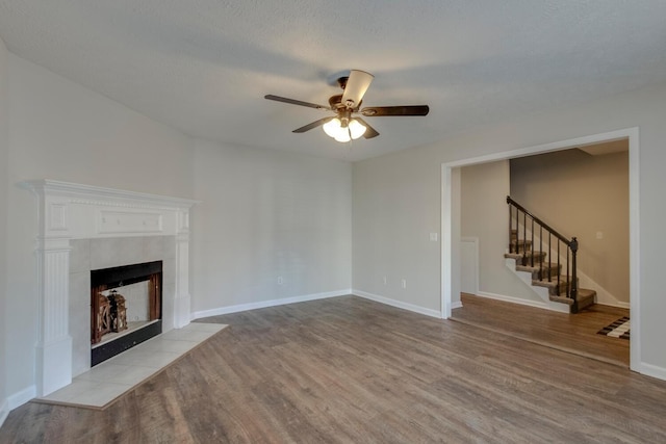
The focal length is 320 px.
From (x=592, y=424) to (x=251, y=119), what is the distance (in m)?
3.95

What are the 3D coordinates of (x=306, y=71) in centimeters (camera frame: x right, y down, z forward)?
(-21, -118, 250)

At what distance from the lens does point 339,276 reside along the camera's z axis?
19.6 feet

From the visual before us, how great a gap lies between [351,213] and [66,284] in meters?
4.39

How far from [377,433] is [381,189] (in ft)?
13.1

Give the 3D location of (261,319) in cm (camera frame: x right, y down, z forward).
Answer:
(-99, 136, 446)

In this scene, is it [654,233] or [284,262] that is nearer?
[654,233]

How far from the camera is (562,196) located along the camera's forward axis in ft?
19.6

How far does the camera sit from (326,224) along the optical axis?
5805 millimetres

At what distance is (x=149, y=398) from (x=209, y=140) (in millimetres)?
3298

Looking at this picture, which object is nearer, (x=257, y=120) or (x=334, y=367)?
(x=334, y=367)

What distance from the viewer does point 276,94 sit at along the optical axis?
2943 mm

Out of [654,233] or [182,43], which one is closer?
[182,43]

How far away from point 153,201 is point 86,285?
106cm

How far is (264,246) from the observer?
510 centimetres

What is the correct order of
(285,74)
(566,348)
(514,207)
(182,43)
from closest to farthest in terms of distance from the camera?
(182,43) → (285,74) → (566,348) → (514,207)

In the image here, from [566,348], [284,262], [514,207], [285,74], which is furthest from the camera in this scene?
[514,207]

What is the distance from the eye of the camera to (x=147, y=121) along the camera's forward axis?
3.61 metres

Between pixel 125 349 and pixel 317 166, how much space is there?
3.81m

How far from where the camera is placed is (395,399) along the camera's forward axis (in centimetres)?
243

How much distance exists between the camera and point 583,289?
5609 millimetres

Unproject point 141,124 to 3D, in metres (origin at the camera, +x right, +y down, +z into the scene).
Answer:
(-2.10, -1.07, 3.51)

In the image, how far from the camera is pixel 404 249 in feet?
16.7
